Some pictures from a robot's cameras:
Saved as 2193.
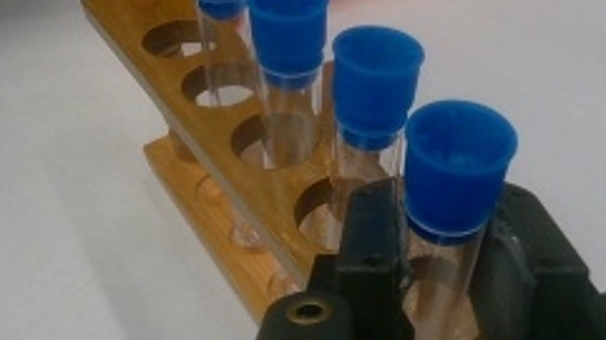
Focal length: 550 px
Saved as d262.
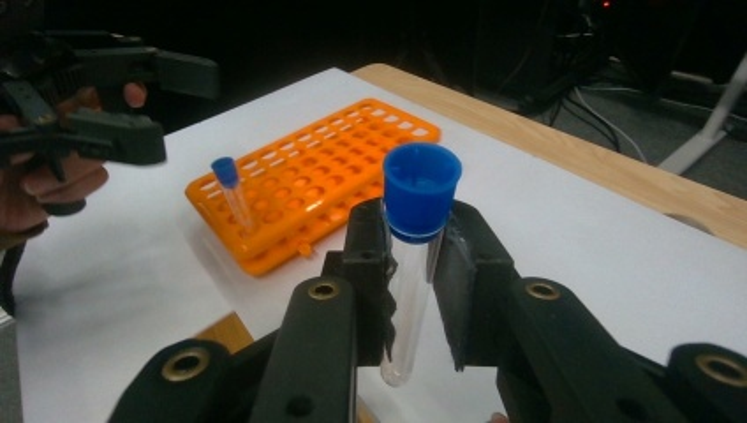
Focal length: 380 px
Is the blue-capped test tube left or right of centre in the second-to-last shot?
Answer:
right
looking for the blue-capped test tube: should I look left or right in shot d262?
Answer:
left
